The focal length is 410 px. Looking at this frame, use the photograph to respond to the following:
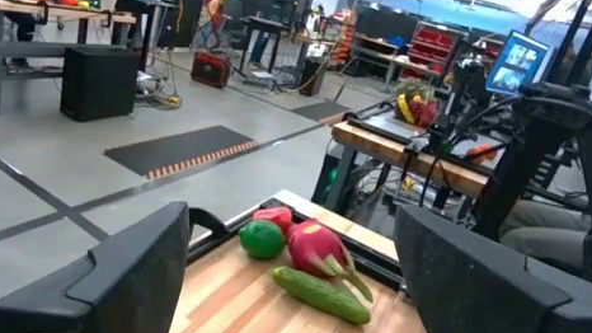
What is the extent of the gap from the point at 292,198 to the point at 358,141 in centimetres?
90.2

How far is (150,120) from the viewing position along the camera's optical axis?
3.62 metres

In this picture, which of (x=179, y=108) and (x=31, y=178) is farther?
(x=179, y=108)

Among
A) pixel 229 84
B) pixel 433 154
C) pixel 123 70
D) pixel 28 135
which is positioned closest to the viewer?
pixel 433 154

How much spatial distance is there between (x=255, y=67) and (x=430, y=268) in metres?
5.92

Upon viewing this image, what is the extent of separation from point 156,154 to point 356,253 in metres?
2.50

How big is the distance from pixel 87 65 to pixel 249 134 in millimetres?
1580

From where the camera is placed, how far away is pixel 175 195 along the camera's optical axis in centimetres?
256.7

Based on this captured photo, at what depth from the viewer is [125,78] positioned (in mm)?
3377

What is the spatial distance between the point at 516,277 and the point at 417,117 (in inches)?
87.96

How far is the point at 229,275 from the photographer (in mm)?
677

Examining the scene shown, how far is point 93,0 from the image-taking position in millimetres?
3411

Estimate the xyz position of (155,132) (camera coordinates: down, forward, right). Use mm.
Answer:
(-286, 3407, -1198)

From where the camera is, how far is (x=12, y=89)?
3385 mm

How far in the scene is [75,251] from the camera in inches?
72.60

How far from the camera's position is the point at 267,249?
2.404ft

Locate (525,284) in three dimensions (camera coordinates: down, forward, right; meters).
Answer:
(0.018, 0.068, 0.036)

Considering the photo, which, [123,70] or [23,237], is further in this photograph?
[123,70]

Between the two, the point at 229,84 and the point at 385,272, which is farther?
the point at 229,84

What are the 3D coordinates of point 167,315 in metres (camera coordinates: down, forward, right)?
(0.032, 0.088, -0.028)

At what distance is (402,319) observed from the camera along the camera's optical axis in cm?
70.1

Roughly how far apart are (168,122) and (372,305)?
3288 millimetres

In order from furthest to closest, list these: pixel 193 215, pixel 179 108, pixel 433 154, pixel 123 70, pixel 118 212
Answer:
pixel 179 108 > pixel 123 70 > pixel 118 212 > pixel 433 154 > pixel 193 215
